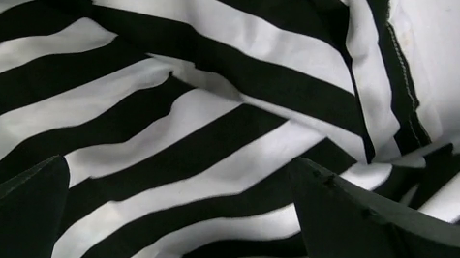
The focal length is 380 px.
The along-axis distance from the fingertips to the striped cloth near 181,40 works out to 83 mm.
